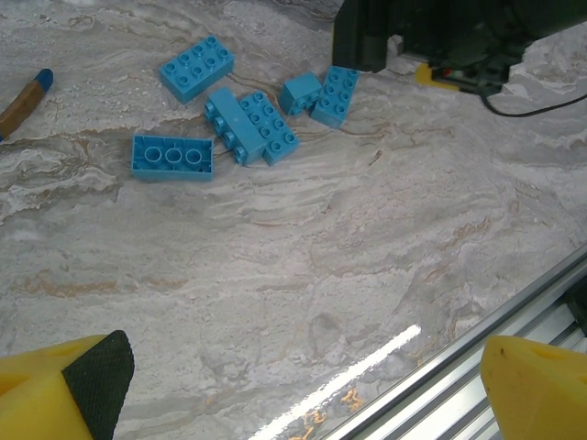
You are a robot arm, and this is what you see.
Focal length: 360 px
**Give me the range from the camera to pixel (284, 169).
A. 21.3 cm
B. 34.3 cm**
B.

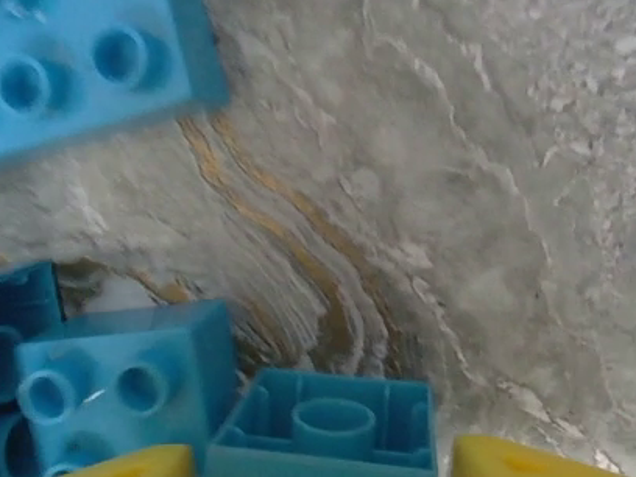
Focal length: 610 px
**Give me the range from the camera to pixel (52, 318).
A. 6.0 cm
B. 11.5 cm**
B.

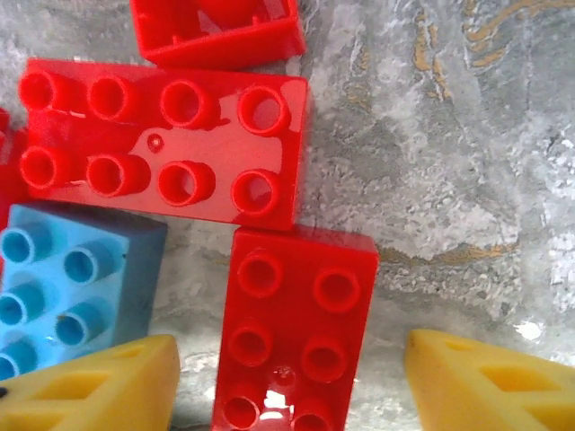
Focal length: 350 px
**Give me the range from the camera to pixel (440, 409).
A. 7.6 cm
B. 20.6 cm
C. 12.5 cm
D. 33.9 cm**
A.

